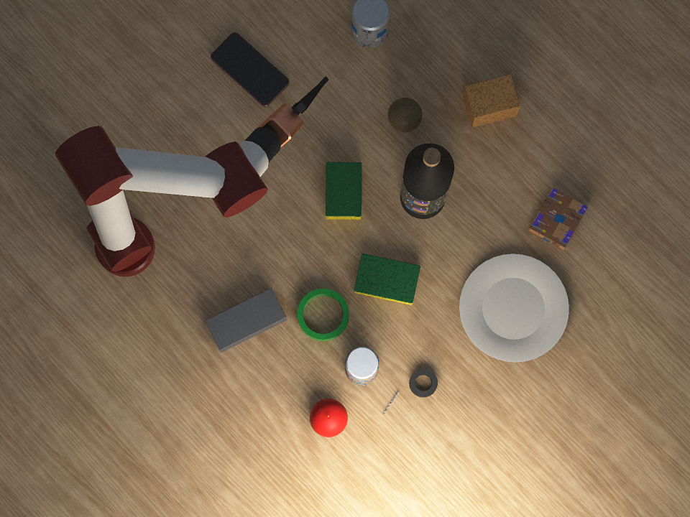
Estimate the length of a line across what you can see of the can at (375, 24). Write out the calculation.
Actual size: about 7.2 cm
Opposite edges: (351, 24), (389, 24)
Size in pixels = 389 - 351 = 38 px
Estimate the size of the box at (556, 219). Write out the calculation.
Actual size: about 9.5 cm
Opposite edges: (545, 240), (569, 197)
Size in pixels = sqrt((569 - 545)^2 + (240 - 197)^2) = 49 px
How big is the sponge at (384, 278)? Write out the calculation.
Actual size: about 11.4 cm
Opposite edges: (357, 272), (416, 285)
Size in pixels = sqrt((416 - 357)^2 + (285 - 272)^2) = 60 px
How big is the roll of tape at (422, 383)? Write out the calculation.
Actual size: about 5.2 cm
Opposite edges: (413, 392), (433, 373)
Size in pixels = sqrt((433 - 413)^2 + (392 - 373)^2) = 28 px
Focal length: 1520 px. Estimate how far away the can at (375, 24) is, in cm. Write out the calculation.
Distance = focal length * actual size / size in pixels = 1520 * 7.2 / 38 = 288.0 cm
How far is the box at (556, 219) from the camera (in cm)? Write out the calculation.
Distance = focal length * actual size / size in pixels = 1520 * 9.5 / 49 = 294.7 cm
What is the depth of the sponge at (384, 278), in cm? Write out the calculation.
Distance = focal length * actual size / size in pixels = 1520 * 11.4 / 60 = 288.8 cm
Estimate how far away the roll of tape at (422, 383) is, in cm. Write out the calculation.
Distance = focal length * actual size / size in pixels = 1520 * 5.2 / 28 = 282.3 cm
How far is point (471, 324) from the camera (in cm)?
286.1
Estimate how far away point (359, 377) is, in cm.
274.2
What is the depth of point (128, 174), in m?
2.32
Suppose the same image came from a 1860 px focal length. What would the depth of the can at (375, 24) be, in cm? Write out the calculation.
Distance = focal length * actual size / size in pixels = 1860 * 7.2 / 38 = 352.4 cm
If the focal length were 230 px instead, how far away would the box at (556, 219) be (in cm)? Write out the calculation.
Distance = focal length * actual size / size in pixels = 230 * 9.5 / 49 = 44.6 cm
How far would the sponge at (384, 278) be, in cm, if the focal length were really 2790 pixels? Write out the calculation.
Distance = focal length * actual size / size in pixels = 2790 * 11.4 / 60 = 530.1 cm
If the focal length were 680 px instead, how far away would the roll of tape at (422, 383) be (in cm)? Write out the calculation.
Distance = focal length * actual size / size in pixels = 680 * 5.2 / 28 = 126.3 cm
